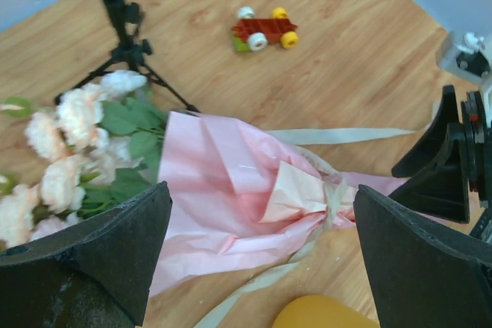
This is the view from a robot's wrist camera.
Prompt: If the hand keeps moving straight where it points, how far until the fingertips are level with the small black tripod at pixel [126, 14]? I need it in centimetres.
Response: 24.4 cm

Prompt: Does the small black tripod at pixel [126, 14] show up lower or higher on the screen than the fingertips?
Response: higher

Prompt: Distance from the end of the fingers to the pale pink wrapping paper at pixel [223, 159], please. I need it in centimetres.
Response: 23.0 cm

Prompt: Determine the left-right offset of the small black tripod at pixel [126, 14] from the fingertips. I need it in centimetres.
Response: 14.6 cm to the left

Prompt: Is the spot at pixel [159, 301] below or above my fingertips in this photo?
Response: below

